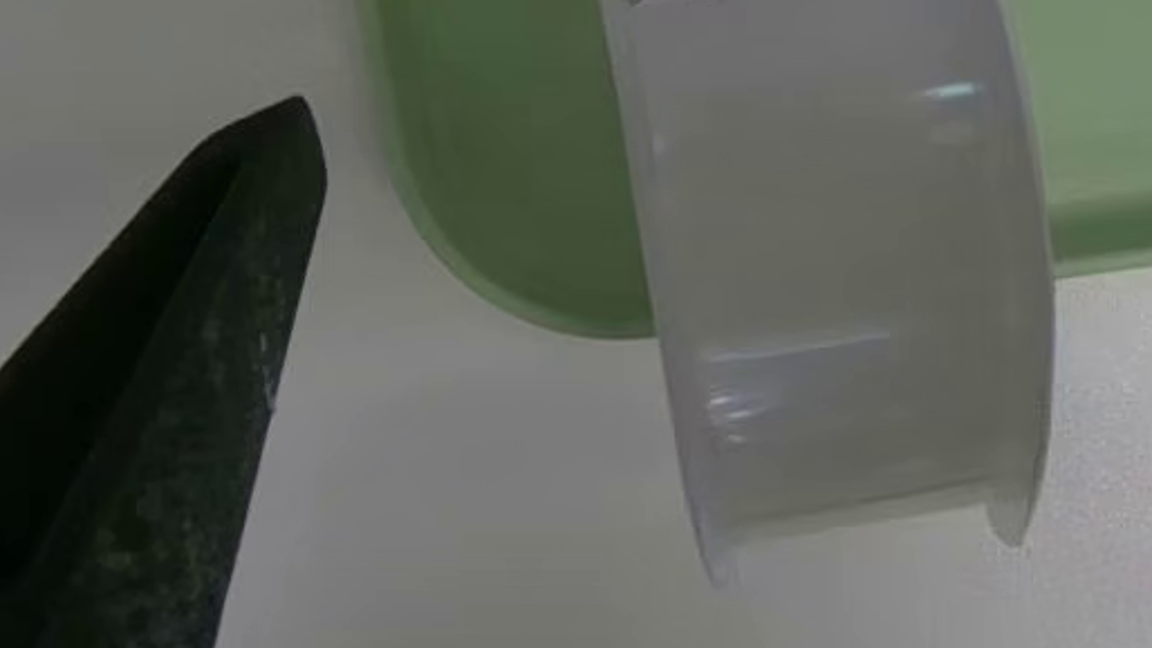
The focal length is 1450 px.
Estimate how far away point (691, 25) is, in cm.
12.6
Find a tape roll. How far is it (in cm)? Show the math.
Location: (810, 54)
Opposite edges: (627, 138), (1015, 69)
Span in pixels = √((1015 − 627)² + (138 − 69)²) = 394 px
Physical span ≈ 3.4 cm
Depth = focal length × physical span / span in pixels = 1450 × 3.4 / 394 = 12.5 cm
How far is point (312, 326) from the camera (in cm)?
23.5
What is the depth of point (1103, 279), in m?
0.236
